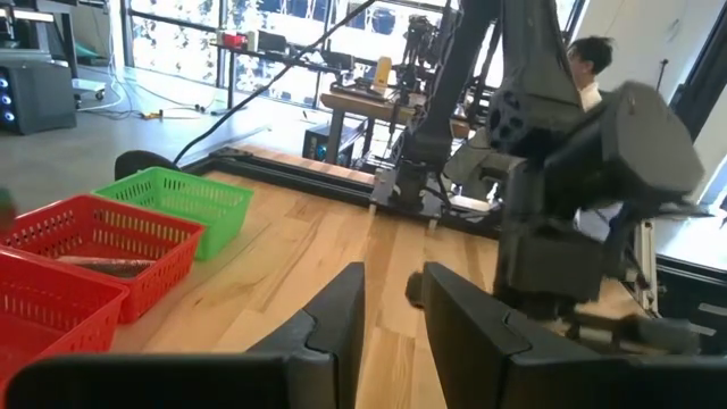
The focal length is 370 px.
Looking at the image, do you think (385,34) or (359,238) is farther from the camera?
(385,34)

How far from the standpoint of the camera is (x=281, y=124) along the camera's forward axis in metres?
3.94

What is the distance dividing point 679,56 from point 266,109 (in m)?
4.11

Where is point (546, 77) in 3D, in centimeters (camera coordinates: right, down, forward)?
(15.7, -11.3, 31.7)

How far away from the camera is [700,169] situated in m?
0.22

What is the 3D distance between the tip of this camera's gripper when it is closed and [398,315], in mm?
314

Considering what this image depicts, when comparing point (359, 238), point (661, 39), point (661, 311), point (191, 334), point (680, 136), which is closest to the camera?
point (680, 136)

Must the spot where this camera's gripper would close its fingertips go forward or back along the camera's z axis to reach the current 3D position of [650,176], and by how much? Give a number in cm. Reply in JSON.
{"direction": "forward", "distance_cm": 9.8}

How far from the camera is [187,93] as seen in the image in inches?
164.45

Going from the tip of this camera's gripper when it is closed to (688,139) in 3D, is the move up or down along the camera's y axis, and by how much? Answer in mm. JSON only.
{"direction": "up", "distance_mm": 61}

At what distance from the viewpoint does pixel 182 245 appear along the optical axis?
13.84 inches

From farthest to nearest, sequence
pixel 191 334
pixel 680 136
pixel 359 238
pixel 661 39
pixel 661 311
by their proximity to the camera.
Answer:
1. pixel 661 39
2. pixel 661 311
3. pixel 359 238
4. pixel 191 334
5. pixel 680 136

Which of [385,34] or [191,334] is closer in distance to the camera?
[191,334]

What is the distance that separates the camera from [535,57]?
0.32 meters

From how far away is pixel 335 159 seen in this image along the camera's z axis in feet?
6.66

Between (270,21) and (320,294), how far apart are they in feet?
14.19

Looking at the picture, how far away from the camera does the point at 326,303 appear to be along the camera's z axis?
0.07m

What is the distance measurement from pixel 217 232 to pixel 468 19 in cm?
40.9

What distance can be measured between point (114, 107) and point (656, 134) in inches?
174.83

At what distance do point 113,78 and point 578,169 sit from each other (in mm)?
5059

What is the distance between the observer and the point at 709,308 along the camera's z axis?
0.60m

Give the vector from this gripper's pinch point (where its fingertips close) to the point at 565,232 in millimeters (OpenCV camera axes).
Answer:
(125, -3, 138)

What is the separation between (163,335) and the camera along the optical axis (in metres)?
0.32

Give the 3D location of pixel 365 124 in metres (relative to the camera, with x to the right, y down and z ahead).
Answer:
(-0.005, -0.645, 2.838)

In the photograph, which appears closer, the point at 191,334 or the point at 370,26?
the point at 191,334

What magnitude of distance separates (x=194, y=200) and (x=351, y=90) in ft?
5.24

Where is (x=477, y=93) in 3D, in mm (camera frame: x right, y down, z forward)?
(620, -635, 2036)
